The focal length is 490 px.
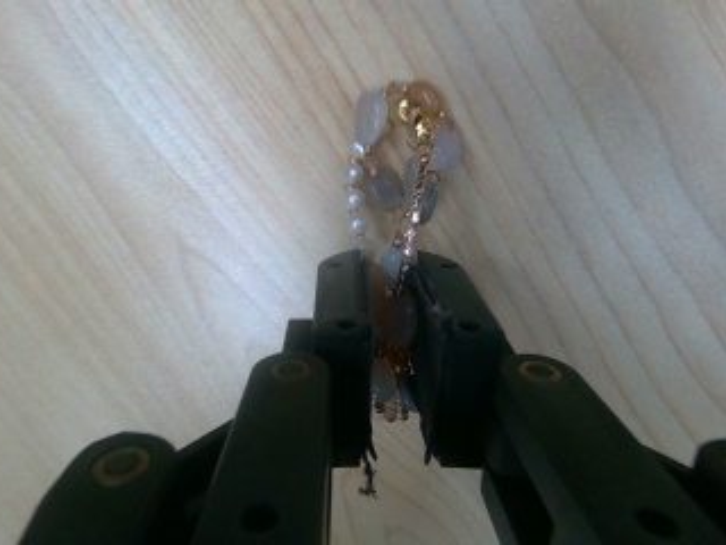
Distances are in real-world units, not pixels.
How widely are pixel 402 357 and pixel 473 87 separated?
0.066 meters

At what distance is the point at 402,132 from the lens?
97 millimetres

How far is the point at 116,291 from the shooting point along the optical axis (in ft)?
0.427

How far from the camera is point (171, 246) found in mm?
128

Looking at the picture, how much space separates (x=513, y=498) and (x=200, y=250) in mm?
93

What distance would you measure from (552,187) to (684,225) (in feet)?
0.111

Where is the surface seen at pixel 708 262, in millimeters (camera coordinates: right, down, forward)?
(86, -3, 126)

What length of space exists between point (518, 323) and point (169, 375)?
0.096 m

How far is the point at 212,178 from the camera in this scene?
0.407ft

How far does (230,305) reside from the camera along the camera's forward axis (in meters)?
0.130

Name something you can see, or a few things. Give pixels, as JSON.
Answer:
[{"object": "beaded bracelet", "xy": [398, 171]}]

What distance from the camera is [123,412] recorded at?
0.137 meters

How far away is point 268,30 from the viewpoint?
117 mm

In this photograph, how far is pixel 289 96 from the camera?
12.0cm

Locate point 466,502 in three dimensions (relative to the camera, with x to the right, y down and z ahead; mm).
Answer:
(29, 65, 141)
